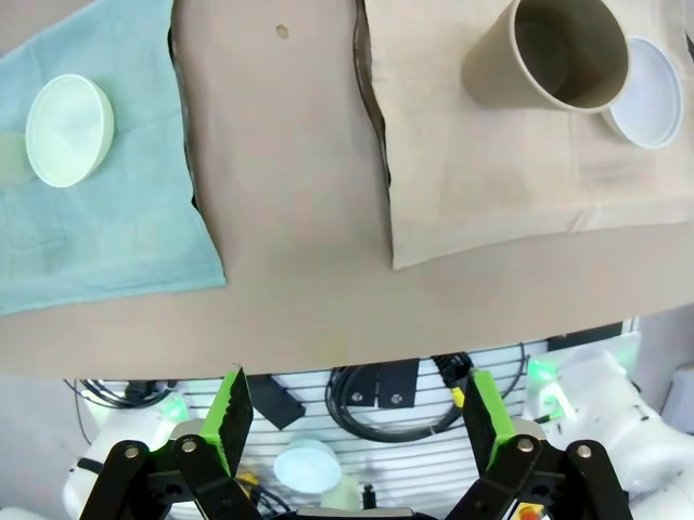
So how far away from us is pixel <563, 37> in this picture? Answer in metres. Around 0.254 m
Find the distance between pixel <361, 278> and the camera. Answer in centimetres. Around 40.2 cm
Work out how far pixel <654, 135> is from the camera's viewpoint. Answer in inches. Around 11.8 in
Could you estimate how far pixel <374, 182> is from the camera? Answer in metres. Around 0.370 m
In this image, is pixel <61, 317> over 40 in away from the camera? No
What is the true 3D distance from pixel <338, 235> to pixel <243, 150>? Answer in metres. Around 0.126 m
